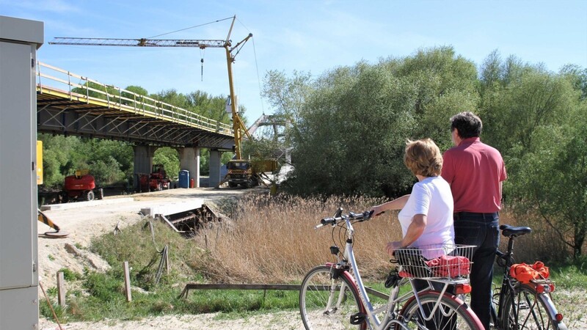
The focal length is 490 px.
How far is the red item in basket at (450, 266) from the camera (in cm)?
332.2
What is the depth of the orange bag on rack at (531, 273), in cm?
380.5
